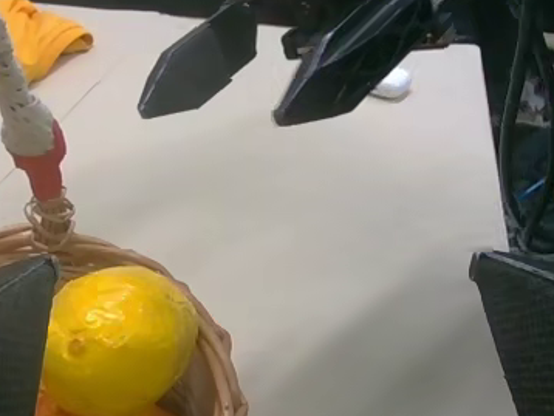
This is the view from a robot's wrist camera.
[request] The spot at (16, 139) closer than the spot at (62, 96)?
[reply] yes
[request] Along the viewing direction, how far away is the spot at (39, 263)?
[reply] 0.093 m
[request] Which of the lemon at (116, 340) or the spot at (372, 370) is the shorter distance from the camera?
[reply] the lemon at (116, 340)
[request] Under 0.7 m from the camera, the spot at (318, 311)?
[reply] yes
